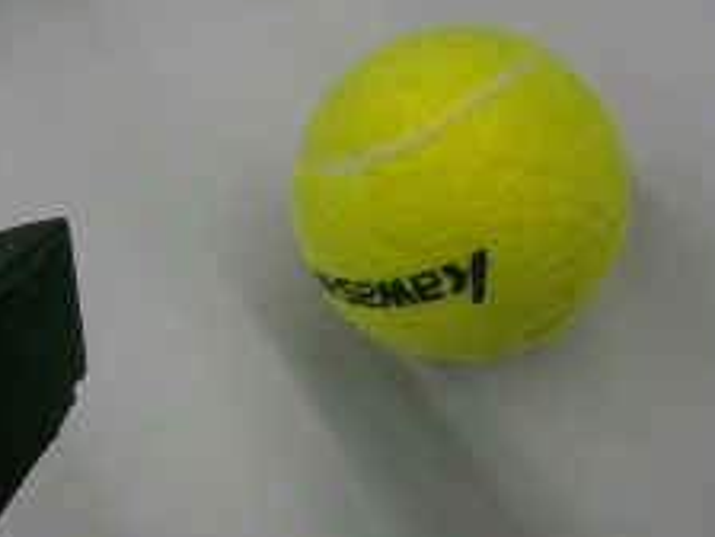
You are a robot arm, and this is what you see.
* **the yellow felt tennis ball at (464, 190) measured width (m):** 0.060
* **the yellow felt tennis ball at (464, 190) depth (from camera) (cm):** 11.1
